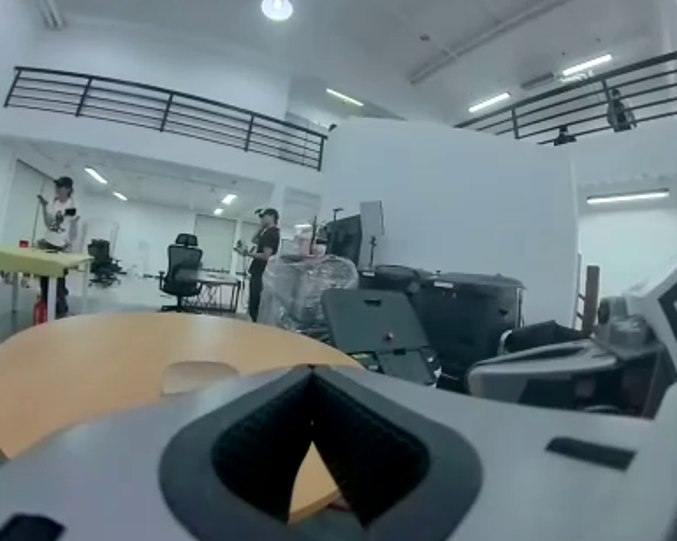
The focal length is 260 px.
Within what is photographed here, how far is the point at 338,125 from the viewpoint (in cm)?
418.5

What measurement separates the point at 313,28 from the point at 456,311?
5.28 m

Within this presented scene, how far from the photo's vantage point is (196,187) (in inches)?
180.63

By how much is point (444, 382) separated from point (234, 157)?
4.13m

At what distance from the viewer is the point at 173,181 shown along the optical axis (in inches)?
170.99

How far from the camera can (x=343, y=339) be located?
1078 millimetres

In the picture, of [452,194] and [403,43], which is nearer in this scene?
[452,194]

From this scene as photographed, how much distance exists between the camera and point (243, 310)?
4.34 metres

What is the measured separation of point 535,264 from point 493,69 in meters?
5.34

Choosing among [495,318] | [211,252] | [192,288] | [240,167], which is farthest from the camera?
[211,252]

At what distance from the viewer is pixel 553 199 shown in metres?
1.70

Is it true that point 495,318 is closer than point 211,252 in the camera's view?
Yes

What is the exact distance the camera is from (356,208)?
11.748 ft

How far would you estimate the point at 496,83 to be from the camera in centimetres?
483.3

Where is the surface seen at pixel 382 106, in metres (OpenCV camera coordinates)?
(1.082, -3.686, 5.342)

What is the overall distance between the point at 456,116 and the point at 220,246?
23.819ft

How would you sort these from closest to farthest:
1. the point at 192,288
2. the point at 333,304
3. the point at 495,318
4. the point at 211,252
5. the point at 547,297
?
the point at 333,304 < the point at 495,318 < the point at 547,297 < the point at 192,288 < the point at 211,252

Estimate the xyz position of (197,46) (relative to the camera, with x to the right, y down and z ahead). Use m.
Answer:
(-2.481, -4.038, 3.378)

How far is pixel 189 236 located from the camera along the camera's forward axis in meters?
3.44

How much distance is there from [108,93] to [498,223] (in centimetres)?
565.6

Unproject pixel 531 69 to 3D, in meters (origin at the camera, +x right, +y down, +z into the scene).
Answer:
(4.298, -4.069, 4.123)

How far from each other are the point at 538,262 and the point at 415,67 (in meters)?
5.21
